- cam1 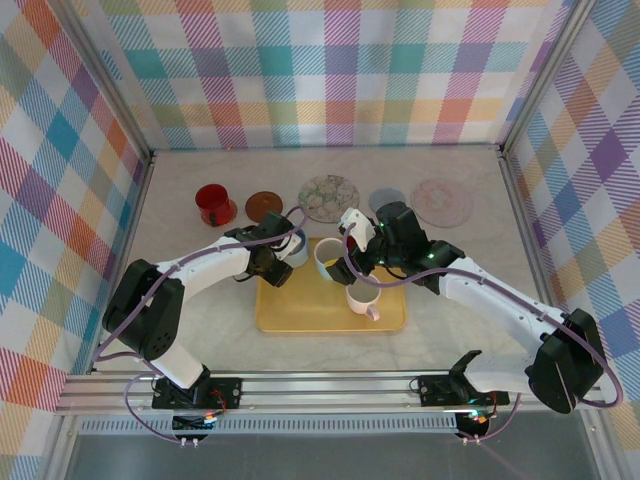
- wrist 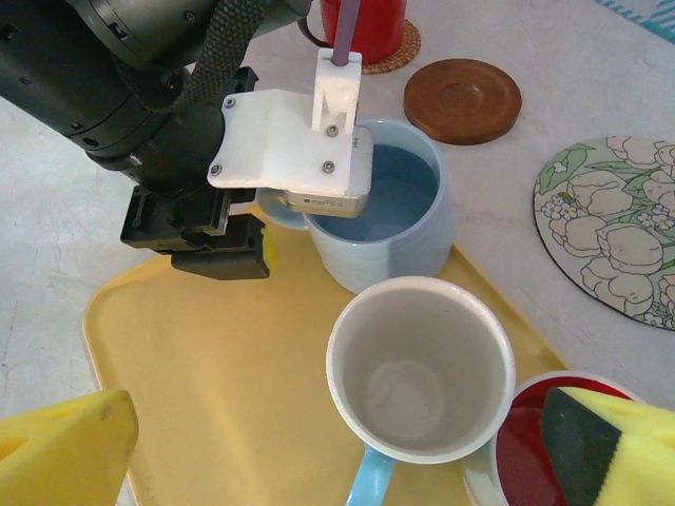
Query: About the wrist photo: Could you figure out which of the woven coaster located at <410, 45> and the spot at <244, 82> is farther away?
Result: The woven coaster located at <410, 45>
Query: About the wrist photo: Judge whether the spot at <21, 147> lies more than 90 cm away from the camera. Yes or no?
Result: No
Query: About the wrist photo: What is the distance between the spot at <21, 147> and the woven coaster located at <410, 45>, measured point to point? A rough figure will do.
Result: 42 cm
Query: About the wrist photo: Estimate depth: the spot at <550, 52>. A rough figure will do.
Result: 43 cm
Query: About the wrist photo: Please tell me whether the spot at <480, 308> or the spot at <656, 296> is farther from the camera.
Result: The spot at <656, 296>
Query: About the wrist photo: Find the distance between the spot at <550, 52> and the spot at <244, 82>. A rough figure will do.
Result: 37 cm
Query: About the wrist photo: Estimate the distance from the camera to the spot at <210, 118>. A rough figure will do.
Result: 19 cm
